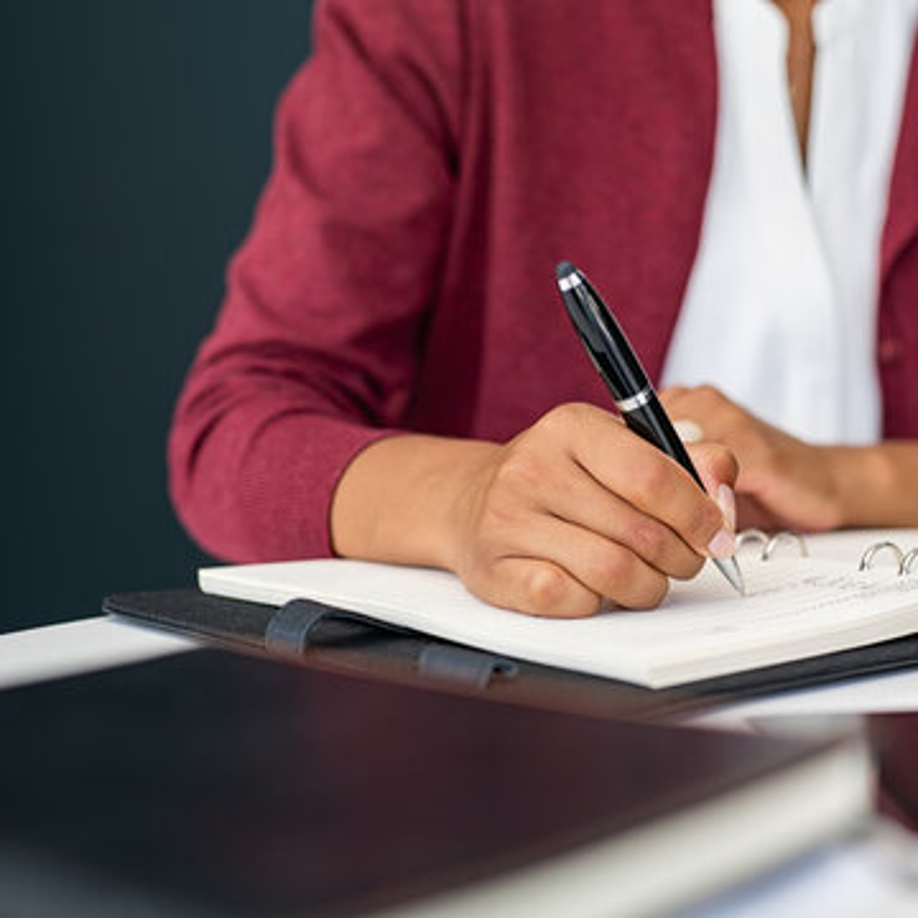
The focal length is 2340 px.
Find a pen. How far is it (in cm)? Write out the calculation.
Location: (626, 381)
Edges: (559, 263), (743, 592)
Span in the image = √((743 − 559)² + (592 − 263)²) = 377 px
Real span ≈ 10.8 cm
Depth = focal length × real span / span in the image = 2340 × 10.8 / 377 = 67.0 cm
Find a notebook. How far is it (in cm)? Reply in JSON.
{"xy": [773, 603], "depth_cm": 67.3}
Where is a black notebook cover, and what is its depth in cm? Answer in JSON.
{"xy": [595, 689], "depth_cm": 60.3}
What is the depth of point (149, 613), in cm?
71.0
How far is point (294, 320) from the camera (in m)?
0.978
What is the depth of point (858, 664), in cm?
63.9
